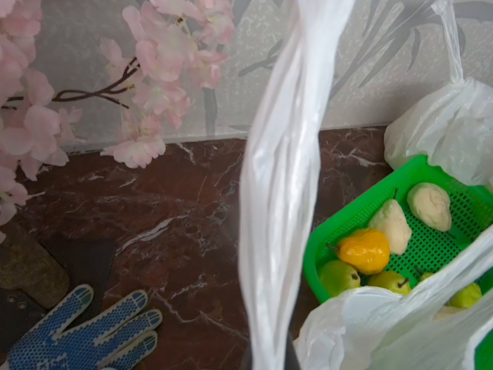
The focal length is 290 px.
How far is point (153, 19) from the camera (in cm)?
21.7
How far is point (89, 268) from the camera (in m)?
0.438
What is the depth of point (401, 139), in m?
0.574
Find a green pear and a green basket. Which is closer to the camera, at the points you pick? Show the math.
Green pear: at (337, 274), depth ~ 43.0 cm
Green basket: at (478, 209), depth ~ 53.7 cm
Depths: 43.0 < 53.7
Answer: green pear
